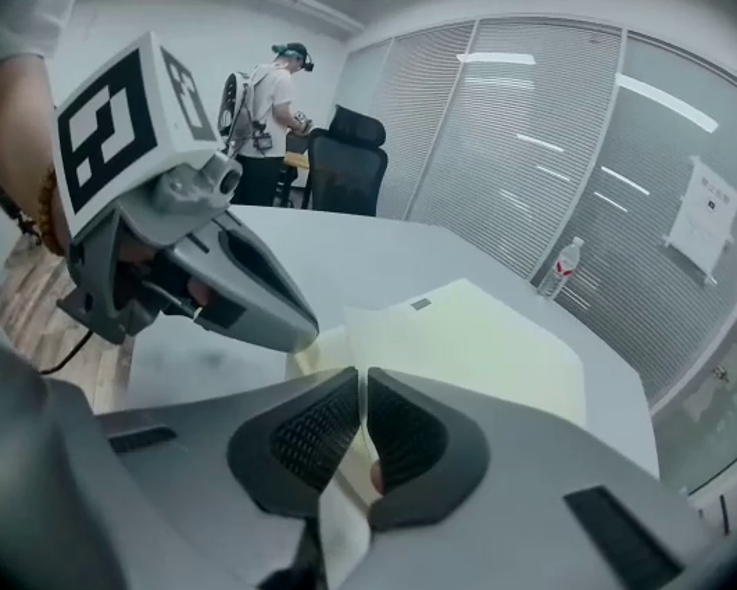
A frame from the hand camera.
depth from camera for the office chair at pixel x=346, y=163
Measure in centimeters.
90.7 cm
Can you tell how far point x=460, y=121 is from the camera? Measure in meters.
1.104 m
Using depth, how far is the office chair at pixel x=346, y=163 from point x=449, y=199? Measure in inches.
31.9 in
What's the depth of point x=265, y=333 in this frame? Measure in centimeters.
11.8 cm
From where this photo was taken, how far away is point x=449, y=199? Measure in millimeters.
1332 mm
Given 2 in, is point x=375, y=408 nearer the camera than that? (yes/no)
No
